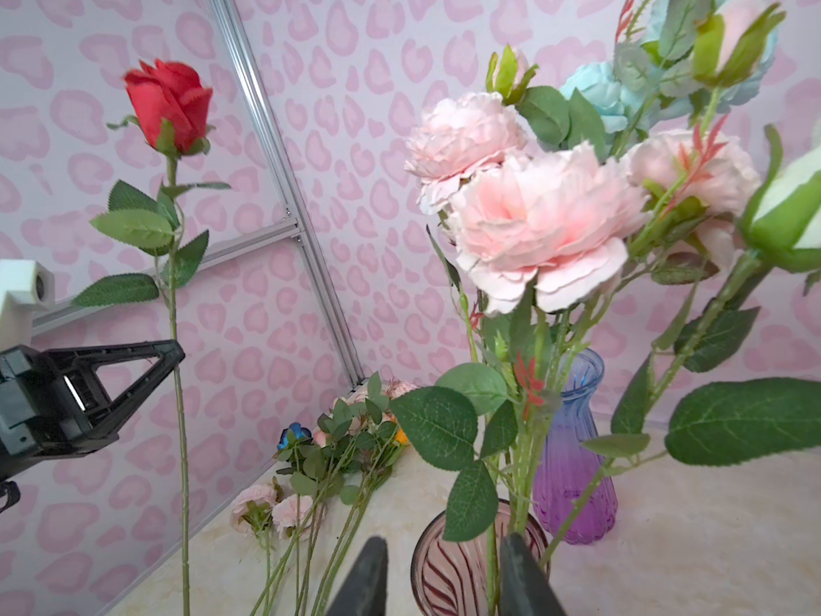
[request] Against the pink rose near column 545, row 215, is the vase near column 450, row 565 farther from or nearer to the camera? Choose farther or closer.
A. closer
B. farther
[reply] B
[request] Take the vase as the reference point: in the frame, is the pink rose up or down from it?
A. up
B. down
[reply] A
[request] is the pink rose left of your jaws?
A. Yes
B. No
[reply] B
